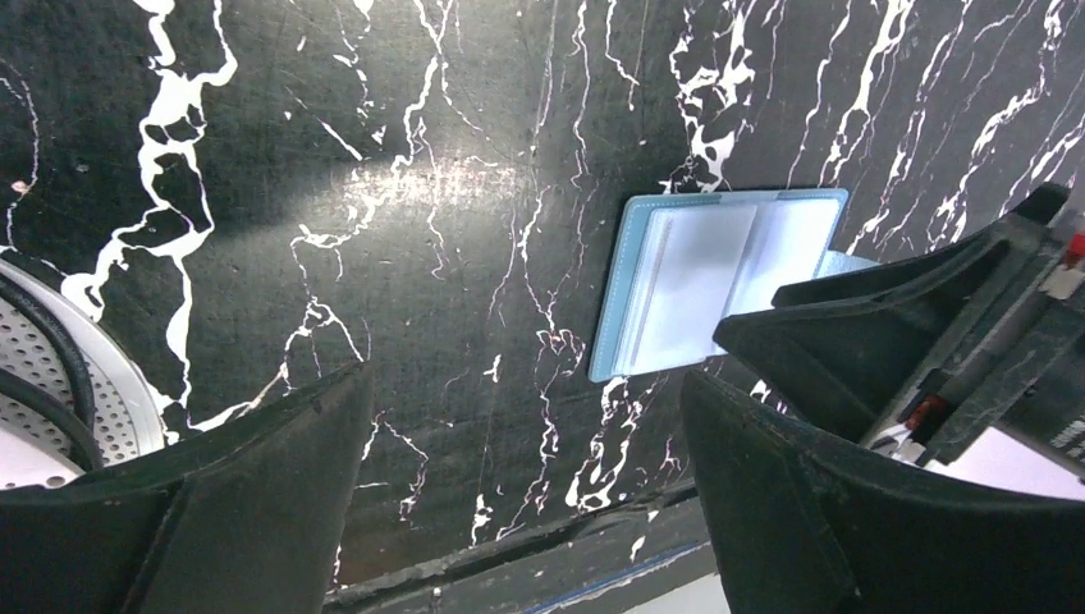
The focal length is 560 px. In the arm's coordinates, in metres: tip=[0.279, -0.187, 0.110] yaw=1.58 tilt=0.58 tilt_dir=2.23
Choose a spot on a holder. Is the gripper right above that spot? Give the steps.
Holder: pixel (717, 274)
Spot straight below the gripper: (417, 250)
Offset right in the picture ≈ 0.159 m
Offset up in the picture ≈ -0.042 m
Picture right, in the arm's axes = (cos(yaw), sin(yaw)) = (cos(1.58), sin(1.58)) = (-0.009, 1.000)
Picture up, in the arm's axes = (-sin(yaw), cos(yaw)) = (-1.000, -0.009)
Move = offset right × picture right + offset up × picture up = 0.159 × (-0.009, 1.000) + (-0.042) × (-1.000, -0.009) = (0.041, 0.159) m
Goal = tip + move = (0.279, -0.187) + (0.041, 0.159) = (0.320, -0.028) m
Length of the move = √(0.041² + 0.159²) = 0.164 m
Lined up (within 0.02 m)? 0.164 ≥ 0.02, so no
